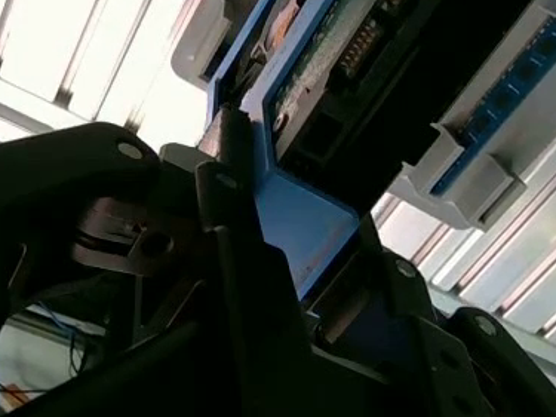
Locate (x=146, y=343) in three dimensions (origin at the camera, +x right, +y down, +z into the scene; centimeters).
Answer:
(-1.8, 1.8, 7.8)

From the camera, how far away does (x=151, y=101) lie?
1.053ft

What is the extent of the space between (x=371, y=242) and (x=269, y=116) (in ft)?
0.137

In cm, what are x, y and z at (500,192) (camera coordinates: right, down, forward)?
(12.1, -0.9, 32.9)

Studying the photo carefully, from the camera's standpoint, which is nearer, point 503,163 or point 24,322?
point 503,163

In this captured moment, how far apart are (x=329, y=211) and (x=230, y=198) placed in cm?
2.7

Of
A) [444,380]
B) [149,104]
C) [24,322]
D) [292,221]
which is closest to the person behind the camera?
[444,380]

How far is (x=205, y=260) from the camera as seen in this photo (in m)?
0.093

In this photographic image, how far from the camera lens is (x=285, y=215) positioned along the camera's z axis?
12.8cm

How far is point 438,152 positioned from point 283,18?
6.24 inches

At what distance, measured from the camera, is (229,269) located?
86 millimetres

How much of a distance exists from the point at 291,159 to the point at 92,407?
75mm

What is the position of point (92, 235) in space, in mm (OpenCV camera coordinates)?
(-33, 5, 102)

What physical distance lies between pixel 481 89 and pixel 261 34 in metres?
0.154

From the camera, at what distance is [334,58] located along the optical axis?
0.400ft

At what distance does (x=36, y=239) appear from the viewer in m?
0.092

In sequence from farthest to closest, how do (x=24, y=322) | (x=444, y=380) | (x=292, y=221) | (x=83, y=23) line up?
(x=24, y=322)
(x=83, y=23)
(x=292, y=221)
(x=444, y=380)

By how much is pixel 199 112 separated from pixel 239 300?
0.840ft

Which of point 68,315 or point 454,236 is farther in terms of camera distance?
point 68,315

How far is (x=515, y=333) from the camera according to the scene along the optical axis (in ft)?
1.388

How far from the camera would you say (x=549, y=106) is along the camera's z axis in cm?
33.3

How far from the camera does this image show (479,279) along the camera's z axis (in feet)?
1.299

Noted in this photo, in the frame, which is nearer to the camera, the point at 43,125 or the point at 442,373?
the point at 442,373
